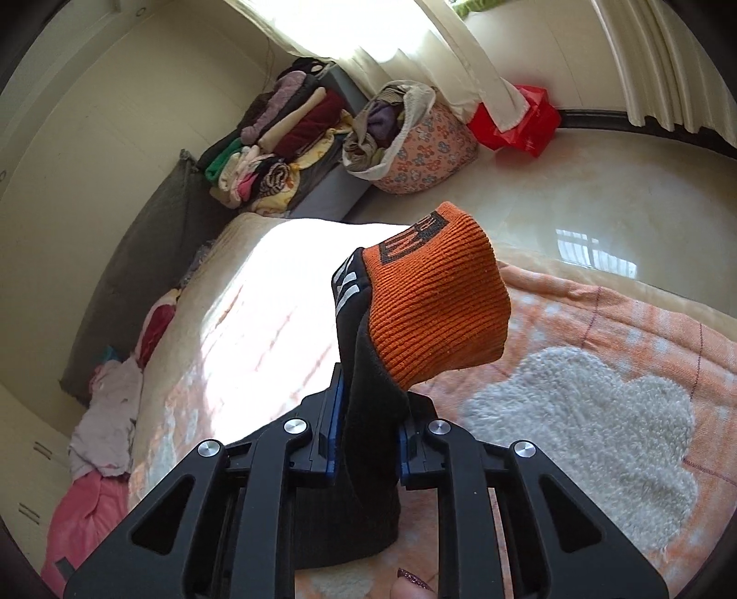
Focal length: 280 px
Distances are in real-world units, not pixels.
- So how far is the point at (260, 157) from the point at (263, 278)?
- 1133 mm
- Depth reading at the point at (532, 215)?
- 780 mm
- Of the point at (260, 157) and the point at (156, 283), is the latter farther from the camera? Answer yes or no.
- Yes
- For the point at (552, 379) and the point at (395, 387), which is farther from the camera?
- The point at (552, 379)
